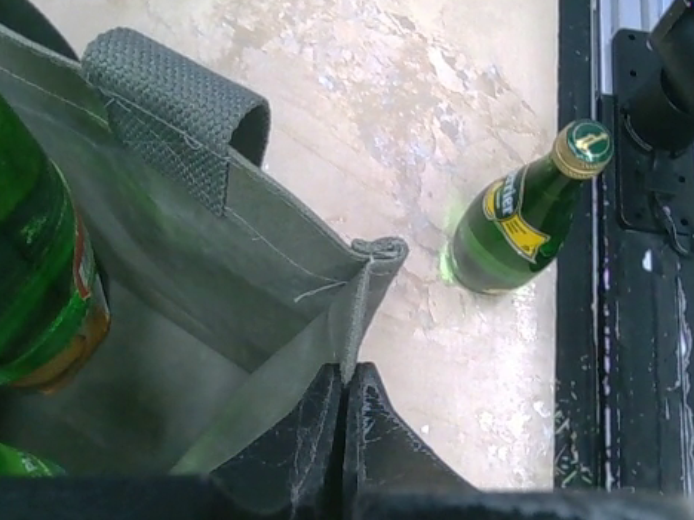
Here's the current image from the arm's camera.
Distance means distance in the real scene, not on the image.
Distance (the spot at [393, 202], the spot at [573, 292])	163 mm
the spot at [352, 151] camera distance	483 mm
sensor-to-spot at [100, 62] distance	132 mm
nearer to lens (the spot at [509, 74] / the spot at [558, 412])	The spot at [558, 412]
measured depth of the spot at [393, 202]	470 mm
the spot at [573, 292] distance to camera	458 mm
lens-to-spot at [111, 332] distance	420 mm
